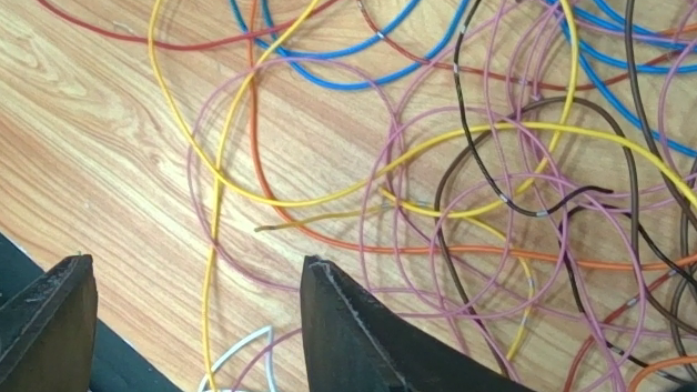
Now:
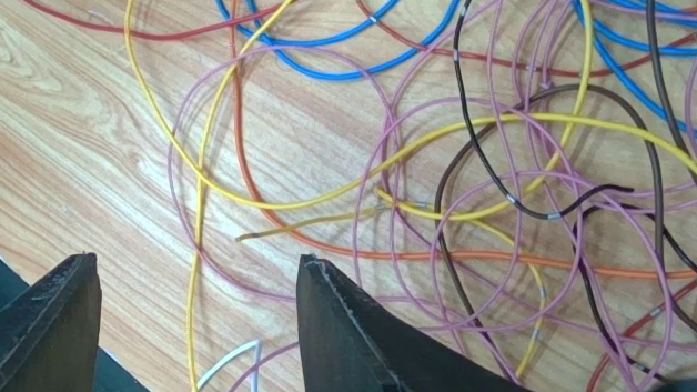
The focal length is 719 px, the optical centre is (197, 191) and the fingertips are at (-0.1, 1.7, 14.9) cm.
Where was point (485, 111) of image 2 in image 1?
[481, 120]
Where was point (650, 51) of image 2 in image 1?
[628, 68]
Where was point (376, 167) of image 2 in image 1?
[381, 169]
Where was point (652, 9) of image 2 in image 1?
[629, 31]
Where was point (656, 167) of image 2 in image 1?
[633, 171]
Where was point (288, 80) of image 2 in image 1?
[301, 89]
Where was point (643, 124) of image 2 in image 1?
[622, 133]
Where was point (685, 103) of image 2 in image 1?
[658, 115]
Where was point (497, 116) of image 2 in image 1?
[492, 124]
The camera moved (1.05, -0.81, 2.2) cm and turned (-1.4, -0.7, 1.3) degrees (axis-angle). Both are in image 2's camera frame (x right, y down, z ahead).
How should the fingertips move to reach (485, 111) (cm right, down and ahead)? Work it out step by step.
Same point in image 1: (481, 120)
Lens distortion: small
Corrected for the turn = (481, 120) rotated by (1.4, 0.7, -1.3) degrees = (490, 95)
Disparity in y = 95 − 111 = -16 px
Pixels from centre = 95 − 191 = -96 px
Depth = (focal length × move down − pixels from centre × move ahead) / disparity = (719 × (-0.81) − (-96) × 2.2) / (-16) = (-582.39 − (-211.2)) / (-16) = -371.19 / (-16) = 23.2 cm
Right of the camera = (x − centre x) × depth / focal length = (485 − 197) × 23.2 / 719 = 9.3 cm
Down from the camera = (y − centre y) × depth / focal length = (111 − 191) × 23.2 / 719 = -2.6 cm
Offset = (right, down, depth) − fingertips = (9.3, -2.6, 23.2) − (-0.1, 1.7, 14.9) = (9.4, -4.3, 8.3) cm
Between the fingers? no
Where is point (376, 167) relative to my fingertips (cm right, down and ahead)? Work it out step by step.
Same point in image 1: (381, 169)
Lens distortion: small
Corrected for the turn = (381, 169) rotated by (1.4, 0.7, -1.3) degrees = (390, 147)
Disparity in y = 147 − 167 = -20 px
Pixels from centre = 147 − 191 = -44 px
Depth = (focal length × move down − pixels from centre × move ahead) / disparity = (719 × (-0.81) − (-44) × 2.2) / (-20) = (-582.39 − (-96.8)) / (-20) = -485.59 / (-20) = 24.3 cm
Right of the camera = (x − centre x) × depth / focal length = (376 − 197) × 24.3 / 719 = 6.0 cm
Down from the camera = (y − centre y) × depth / focal length = (167 − 191) × 24.3 / 719 = -0.8 cm
Offset = (right, down, depth) − fingertips = (6.0, -0.8, 24.3) − (-0.1, 1.7, 14.9) = (6.1, -2.5, 9.4) cm
Between the fingers? no
